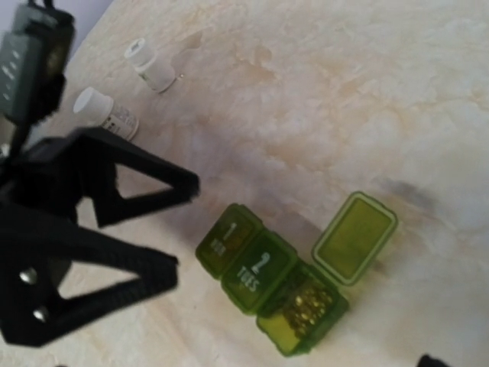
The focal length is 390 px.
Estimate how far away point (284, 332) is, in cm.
17.5
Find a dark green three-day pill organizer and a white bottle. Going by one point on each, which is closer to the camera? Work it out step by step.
Dark green three-day pill organizer: at (296, 301), depth ~ 18.0 cm
White bottle: at (157, 72), depth ~ 36.0 cm
Depths: 18.0 < 36.0
Closer to the camera: dark green three-day pill organizer
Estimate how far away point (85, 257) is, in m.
0.150
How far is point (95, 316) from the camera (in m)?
0.163
